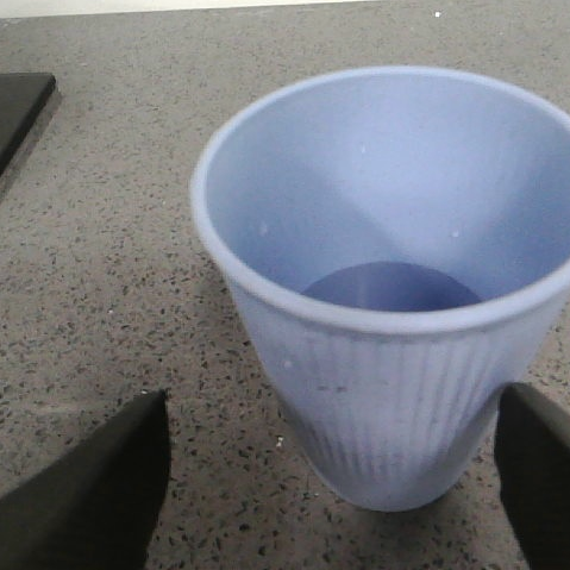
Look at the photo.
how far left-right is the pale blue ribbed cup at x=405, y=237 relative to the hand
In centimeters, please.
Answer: 2.0 cm to the right.
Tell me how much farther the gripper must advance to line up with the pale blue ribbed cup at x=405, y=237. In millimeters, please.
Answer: 67 mm.
